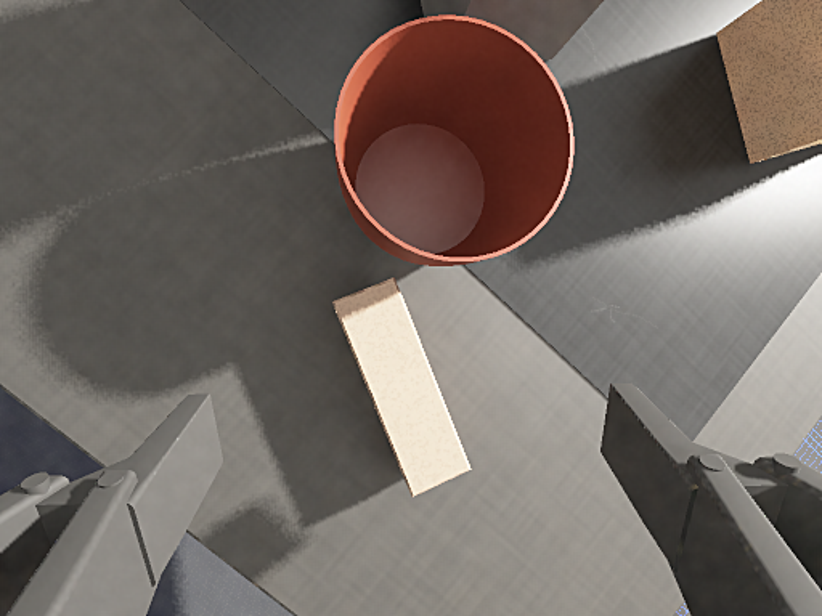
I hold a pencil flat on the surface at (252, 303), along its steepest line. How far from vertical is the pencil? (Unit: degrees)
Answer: 90
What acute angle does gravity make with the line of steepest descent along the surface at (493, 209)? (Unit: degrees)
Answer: 14
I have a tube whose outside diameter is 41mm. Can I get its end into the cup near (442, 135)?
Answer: Yes.
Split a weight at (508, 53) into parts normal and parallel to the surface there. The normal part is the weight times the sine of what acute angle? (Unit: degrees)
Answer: 1
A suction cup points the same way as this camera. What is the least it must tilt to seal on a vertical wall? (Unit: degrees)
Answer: 81
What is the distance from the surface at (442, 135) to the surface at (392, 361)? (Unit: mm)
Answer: 89
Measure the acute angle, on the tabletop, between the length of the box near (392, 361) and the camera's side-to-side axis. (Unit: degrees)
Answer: 68
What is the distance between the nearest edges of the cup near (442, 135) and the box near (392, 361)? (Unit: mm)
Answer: 7
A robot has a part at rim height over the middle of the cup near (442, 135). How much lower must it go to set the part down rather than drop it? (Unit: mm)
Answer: 55
